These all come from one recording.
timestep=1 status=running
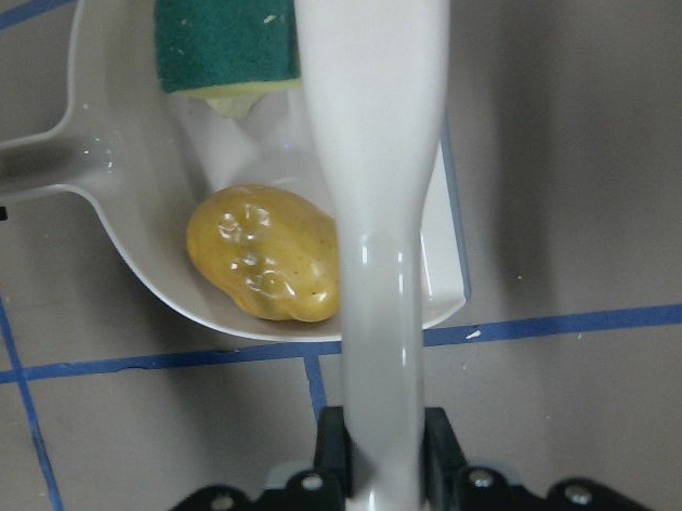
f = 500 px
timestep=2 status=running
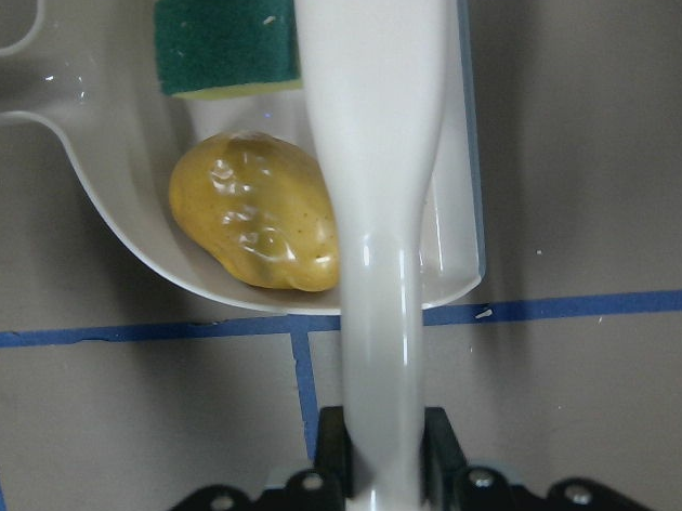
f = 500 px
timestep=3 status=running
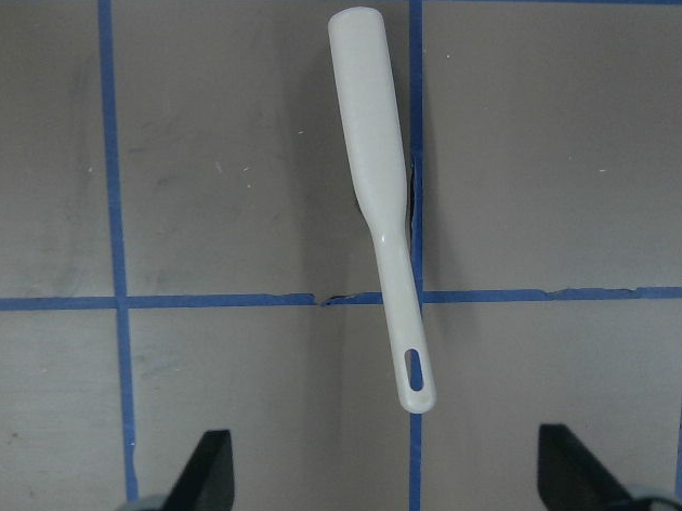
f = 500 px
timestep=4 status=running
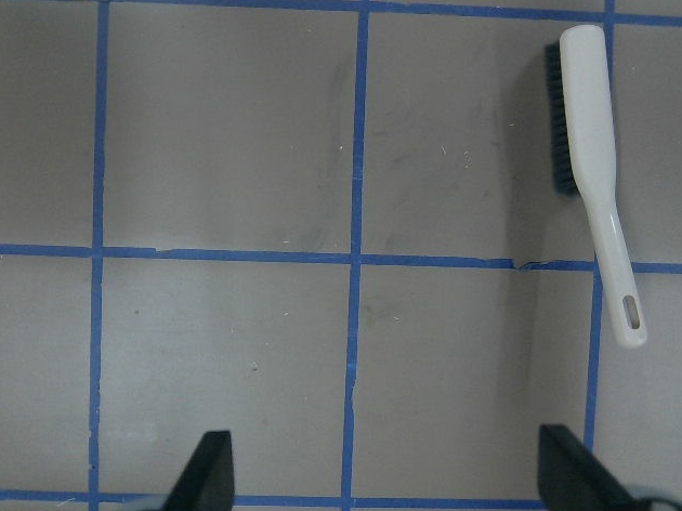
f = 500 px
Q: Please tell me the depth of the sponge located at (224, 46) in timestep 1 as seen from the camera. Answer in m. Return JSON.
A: {"answer_m": 0.178}
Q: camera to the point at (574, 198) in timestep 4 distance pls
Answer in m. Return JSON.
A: {"answer_m": 0.486}
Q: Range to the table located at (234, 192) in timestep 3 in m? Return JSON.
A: {"answer_m": 0.399}
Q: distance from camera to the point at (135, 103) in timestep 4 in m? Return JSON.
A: {"answer_m": 0.472}
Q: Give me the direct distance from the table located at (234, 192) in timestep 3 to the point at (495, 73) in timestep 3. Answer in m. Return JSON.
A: {"answer_m": 0.226}
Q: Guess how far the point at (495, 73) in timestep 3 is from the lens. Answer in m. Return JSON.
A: {"answer_m": 0.396}
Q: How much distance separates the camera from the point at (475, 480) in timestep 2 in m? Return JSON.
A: {"answer_m": 0.112}
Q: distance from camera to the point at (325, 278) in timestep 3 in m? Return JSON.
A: {"answer_m": 0.409}
